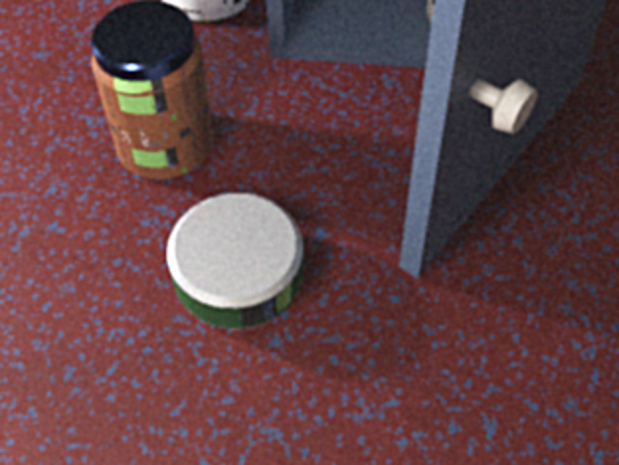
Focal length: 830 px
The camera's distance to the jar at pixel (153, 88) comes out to 51.2 centimetres.
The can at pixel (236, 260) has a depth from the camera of 51.1 centimetres.
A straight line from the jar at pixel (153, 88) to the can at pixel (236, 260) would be 12.1 centimetres long.
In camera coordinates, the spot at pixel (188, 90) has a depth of 53.0 centimetres.
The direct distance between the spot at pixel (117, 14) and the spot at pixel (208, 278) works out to 18.4 centimetres.
